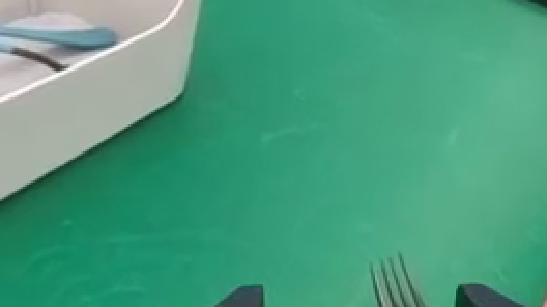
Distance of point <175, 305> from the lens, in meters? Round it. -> 0.28 m
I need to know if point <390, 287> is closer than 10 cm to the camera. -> no
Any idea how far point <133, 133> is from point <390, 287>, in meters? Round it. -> 0.16 m
